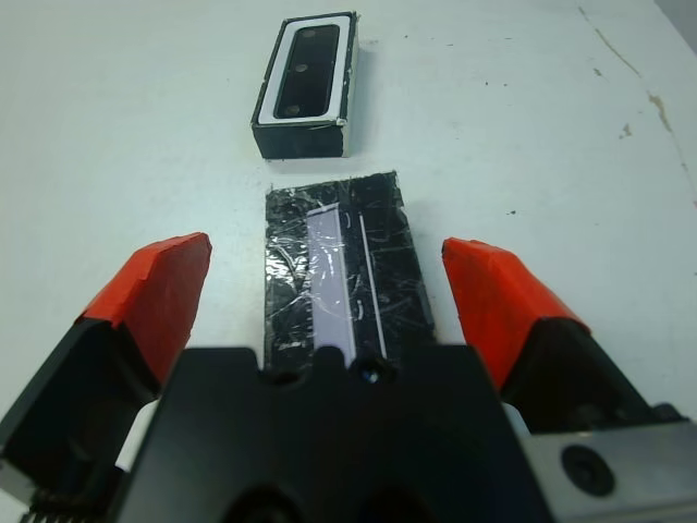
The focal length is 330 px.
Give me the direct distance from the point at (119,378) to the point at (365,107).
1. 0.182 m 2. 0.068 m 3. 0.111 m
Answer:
1
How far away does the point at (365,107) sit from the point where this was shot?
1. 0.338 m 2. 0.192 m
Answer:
2
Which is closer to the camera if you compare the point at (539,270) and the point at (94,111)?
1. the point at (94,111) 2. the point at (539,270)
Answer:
2
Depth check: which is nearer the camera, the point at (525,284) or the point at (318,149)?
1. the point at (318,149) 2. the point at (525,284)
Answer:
2
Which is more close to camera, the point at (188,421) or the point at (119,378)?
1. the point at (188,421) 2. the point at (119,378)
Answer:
1
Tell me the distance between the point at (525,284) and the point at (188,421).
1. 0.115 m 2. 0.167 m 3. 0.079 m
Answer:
3
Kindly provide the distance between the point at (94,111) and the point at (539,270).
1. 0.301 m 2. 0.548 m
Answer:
1
